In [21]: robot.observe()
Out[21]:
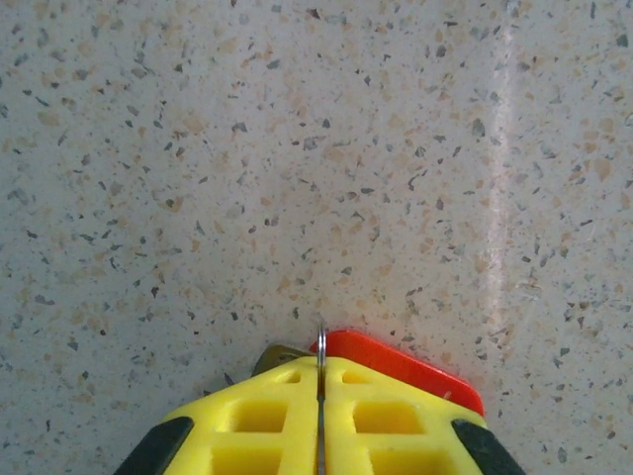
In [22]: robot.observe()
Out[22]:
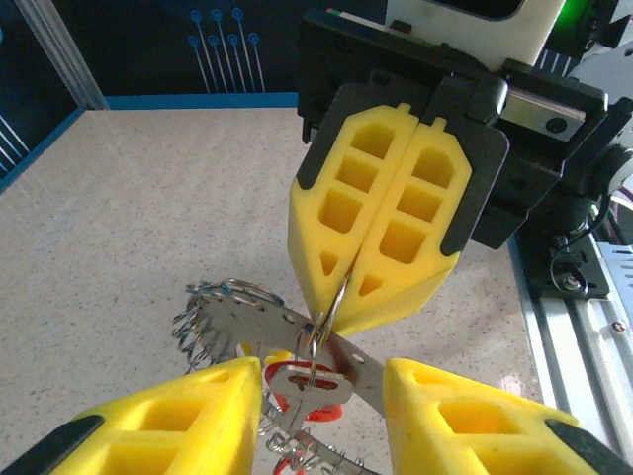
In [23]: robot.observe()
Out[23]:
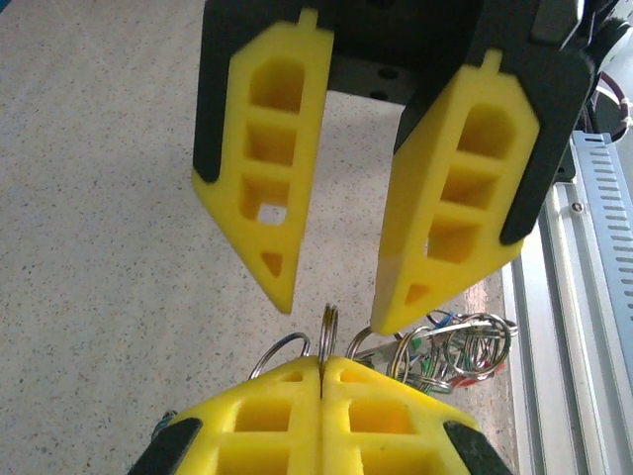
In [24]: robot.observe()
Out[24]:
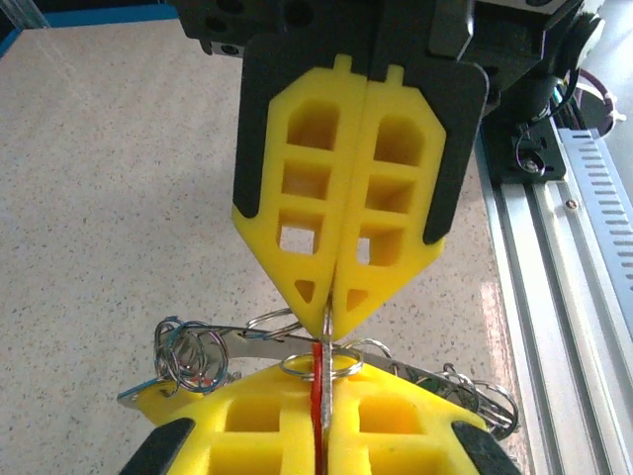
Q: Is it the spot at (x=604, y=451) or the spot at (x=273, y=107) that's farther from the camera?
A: The spot at (x=604, y=451), it's more distant.
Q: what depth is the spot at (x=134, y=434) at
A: The depth is 296 mm.
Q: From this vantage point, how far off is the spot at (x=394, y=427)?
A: 71 mm, roughly.
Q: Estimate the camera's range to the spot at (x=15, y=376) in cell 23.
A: It's roughly 322 mm from the lens.
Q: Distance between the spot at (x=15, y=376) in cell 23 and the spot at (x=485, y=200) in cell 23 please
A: That's roughly 397 mm.
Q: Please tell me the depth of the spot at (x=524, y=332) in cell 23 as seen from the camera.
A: 317 mm, roughly.
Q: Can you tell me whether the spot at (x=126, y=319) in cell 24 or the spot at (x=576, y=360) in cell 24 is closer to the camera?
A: The spot at (x=576, y=360) in cell 24 is closer to the camera.
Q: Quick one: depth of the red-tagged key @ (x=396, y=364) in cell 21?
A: 98 mm from the camera.
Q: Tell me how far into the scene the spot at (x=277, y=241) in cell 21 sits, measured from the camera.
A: Close to 98 mm.
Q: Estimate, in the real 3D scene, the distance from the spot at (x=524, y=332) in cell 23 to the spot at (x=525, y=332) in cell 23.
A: Straight line: 1 mm.
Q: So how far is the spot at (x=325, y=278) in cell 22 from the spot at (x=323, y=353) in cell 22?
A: It comes to 22 mm.
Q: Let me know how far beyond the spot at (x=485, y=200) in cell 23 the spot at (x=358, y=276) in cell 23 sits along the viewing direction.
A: My estimate is 265 mm.
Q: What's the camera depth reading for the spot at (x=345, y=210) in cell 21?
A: About 97 mm from the camera.
